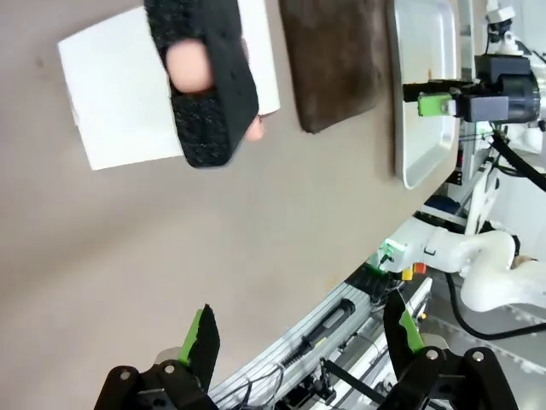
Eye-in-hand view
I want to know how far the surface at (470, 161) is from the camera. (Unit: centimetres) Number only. 155.5
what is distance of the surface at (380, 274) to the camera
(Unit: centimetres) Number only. 79.8
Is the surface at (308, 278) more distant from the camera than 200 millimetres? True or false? True.
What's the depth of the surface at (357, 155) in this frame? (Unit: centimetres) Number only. 43.7
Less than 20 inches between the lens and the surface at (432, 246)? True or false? False.
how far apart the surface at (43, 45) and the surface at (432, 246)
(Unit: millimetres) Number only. 879
